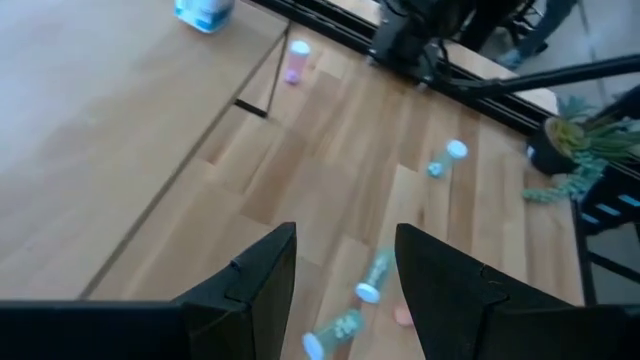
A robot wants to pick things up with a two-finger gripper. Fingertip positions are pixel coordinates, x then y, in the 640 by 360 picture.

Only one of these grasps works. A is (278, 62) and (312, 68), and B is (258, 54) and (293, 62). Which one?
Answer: A

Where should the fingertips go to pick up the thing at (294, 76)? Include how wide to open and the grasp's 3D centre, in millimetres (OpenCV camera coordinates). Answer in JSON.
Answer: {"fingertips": [[281, 59], [311, 68]], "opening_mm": 46, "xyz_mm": [-38, -176, 480]}

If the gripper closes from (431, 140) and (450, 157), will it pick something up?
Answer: No

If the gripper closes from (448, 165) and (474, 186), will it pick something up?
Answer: No

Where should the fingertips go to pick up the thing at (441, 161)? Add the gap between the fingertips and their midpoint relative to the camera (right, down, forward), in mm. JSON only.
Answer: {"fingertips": [[433, 150], [457, 170]], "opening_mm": 46, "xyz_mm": [178, -32, 467]}

